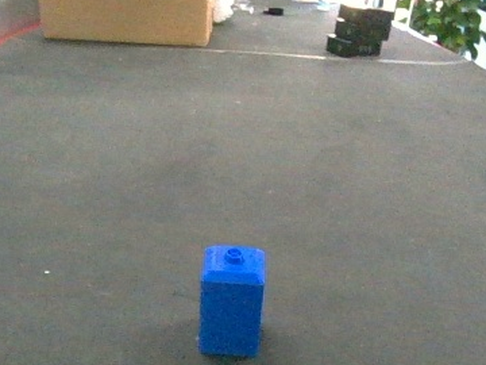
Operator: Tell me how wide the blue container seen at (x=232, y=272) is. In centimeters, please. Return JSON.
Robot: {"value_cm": 4.3}
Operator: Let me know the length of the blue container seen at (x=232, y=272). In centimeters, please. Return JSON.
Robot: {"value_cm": 8.1}
